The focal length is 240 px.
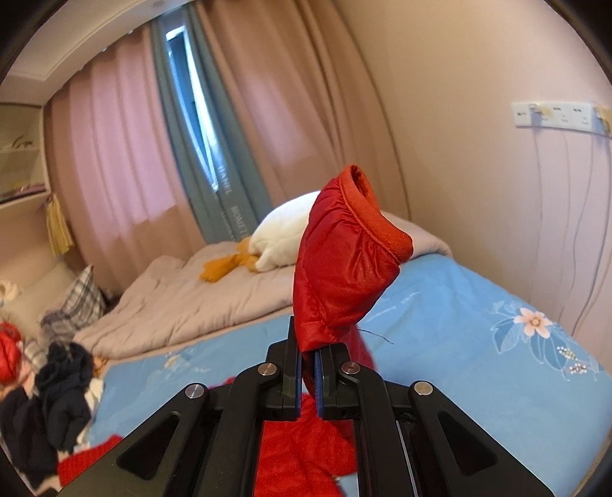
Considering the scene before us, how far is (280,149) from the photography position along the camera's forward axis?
127.2cm

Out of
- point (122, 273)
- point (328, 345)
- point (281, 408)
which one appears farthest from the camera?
point (122, 273)

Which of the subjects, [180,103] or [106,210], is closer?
[180,103]

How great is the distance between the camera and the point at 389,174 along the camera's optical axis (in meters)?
1.400

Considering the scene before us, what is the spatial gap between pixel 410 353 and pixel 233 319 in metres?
0.523

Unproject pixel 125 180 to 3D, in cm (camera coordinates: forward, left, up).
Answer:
(114.9, 115.4, 45.6)

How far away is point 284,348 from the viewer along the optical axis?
8.8cm

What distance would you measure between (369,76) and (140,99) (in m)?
1.465

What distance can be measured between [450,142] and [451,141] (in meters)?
0.017

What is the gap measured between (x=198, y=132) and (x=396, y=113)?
1.161 meters

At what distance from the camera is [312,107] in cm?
119.8

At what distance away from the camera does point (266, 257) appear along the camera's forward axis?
842mm

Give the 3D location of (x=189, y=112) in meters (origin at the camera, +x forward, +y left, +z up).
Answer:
(1.100, 0.680, 0.809)

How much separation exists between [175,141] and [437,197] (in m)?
1.504

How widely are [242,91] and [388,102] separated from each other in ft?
2.843

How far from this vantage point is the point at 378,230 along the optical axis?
94 millimetres

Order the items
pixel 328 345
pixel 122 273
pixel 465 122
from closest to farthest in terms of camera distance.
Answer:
1. pixel 328 345
2. pixel 465 122
3. pixel 122 273

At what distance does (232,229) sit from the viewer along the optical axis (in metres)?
1.406

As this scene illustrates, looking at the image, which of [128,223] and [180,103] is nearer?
[180,103]

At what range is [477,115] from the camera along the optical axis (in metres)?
0.633

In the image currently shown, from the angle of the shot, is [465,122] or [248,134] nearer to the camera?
[465,122]

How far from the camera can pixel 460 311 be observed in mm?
449

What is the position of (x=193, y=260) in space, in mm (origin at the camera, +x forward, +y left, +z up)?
(1271, 657, -66)
